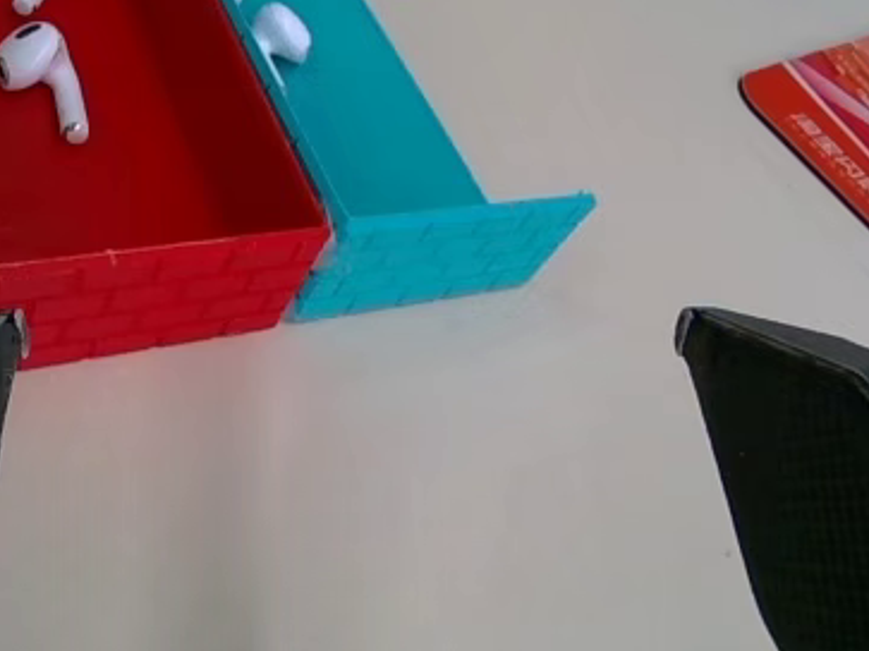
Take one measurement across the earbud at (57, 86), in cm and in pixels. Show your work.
Actual span ≈ 2.6 cm
Edges: (8, 37), (84, 113)
Apparent span = √((84 - 8)² + (113 - 37)²) = 107 px
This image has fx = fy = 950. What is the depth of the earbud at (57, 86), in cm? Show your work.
Distance from the camera = focal length · actual span / apparent span = 950 · 2.6 / 107 = 23.1 cm
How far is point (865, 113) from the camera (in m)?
0.405
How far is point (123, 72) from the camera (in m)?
0.251
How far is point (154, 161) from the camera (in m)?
0.237
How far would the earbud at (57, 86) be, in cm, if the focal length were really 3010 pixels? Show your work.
Distance from the camera = focal length · actual span / apparent span = 3010 · 2.6 / 107 = 73.1 cm
